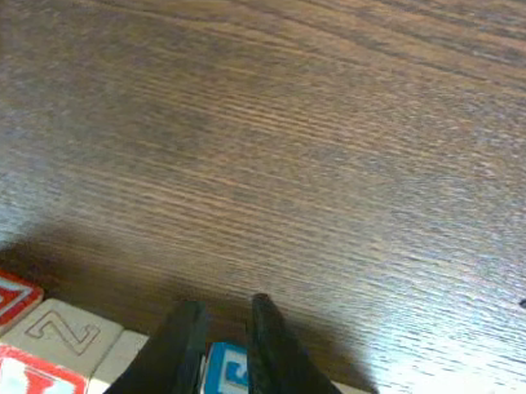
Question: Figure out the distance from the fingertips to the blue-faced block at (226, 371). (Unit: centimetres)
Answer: ~4.9 centimetres

